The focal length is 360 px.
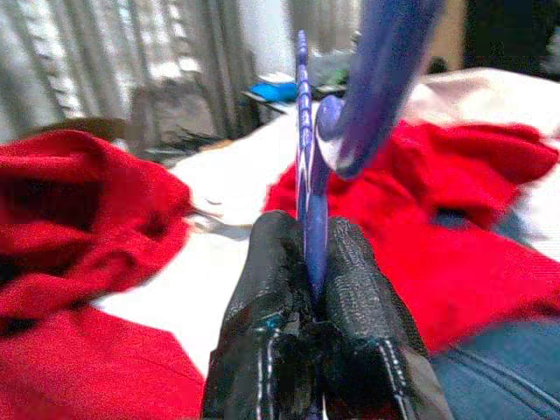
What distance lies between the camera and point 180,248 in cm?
27.0

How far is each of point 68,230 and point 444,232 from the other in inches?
10.45

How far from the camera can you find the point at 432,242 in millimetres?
217

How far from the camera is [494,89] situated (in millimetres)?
361

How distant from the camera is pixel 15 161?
0.785 feet

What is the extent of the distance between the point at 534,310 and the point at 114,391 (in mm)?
212

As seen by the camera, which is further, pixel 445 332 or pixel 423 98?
pixel 423 98

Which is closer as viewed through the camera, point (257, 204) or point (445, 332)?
point (445, 332)

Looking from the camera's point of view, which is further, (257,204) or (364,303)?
(257,204)

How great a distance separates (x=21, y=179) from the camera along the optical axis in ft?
0.831

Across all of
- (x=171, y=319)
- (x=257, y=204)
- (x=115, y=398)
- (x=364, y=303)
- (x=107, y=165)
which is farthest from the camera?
(x=257, y=204)

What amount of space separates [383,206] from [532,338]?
0.107 meters

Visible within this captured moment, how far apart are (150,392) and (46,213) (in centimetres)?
18.1

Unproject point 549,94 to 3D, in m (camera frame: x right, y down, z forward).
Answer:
(0.270, -0.113, 0.344)

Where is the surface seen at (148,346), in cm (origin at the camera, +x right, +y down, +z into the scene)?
(-6.5, 7.0, 18.1)

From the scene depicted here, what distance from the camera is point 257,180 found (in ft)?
1.329

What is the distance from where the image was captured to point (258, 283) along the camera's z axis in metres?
0.064

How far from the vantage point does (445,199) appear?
0.753 feet

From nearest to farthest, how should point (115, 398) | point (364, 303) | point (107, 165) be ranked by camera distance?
point (364, 303) → point (115, 398) → point (107, 165)

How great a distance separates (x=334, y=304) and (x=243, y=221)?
0.923 feet

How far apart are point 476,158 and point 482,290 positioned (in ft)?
0.356

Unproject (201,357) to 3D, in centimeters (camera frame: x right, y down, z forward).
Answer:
(-3.7, 7.5, 17.9)

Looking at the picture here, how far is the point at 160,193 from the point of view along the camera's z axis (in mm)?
328
